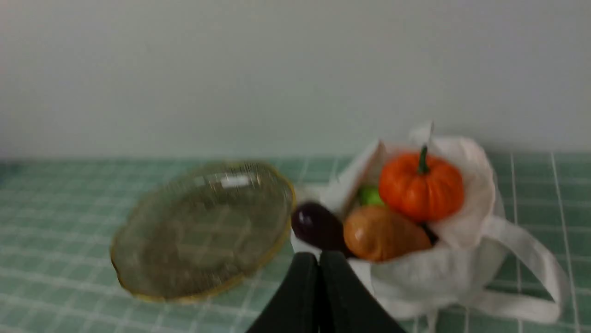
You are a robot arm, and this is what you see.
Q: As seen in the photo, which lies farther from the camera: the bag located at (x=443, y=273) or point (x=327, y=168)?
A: point (x=327, y=168)
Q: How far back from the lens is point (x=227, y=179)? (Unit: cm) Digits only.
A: 56.9
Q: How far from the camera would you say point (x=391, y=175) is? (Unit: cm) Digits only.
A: 40.7
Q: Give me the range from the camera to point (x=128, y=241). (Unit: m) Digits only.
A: 0.513
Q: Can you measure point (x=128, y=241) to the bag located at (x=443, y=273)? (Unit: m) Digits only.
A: 0.368
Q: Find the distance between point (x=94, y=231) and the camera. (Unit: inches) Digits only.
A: 22.0
